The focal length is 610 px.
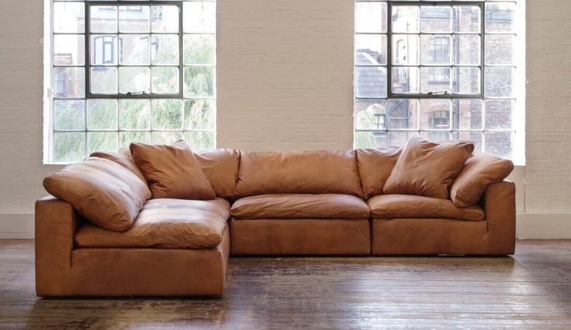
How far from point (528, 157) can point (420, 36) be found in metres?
1.73

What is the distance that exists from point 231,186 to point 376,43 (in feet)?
7.58

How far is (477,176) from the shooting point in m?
5.18

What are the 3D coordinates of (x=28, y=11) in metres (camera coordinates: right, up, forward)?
(-2.69, 1.60, 6.39)

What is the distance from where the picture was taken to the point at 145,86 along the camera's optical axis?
661 centimetres

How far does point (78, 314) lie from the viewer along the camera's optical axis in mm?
3582

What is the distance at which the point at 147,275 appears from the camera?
12.8 ft

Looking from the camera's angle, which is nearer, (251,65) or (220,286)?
(220,286)

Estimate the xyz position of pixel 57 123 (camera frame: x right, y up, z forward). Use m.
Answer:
(-2.46, 0.45, 6.59)

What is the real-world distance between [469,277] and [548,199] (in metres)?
2.52

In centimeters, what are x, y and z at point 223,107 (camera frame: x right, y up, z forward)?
(-65, 61, 643)

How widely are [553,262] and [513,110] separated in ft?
7.15

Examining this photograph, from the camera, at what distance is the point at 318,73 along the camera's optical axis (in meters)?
6.45

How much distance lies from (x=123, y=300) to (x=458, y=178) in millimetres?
3071

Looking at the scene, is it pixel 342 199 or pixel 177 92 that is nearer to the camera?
pixel 342 199

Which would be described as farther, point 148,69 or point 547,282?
point 148,69

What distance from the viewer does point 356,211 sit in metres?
5.24

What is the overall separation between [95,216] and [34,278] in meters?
0.97

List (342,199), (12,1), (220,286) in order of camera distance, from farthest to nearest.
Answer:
1. (12,1)
2. (342,199)
3. (220,286)

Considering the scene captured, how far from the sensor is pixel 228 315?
11.7ft

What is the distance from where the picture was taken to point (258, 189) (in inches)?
227

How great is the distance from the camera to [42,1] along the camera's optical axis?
6398mm

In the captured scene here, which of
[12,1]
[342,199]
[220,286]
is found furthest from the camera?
[12,1]
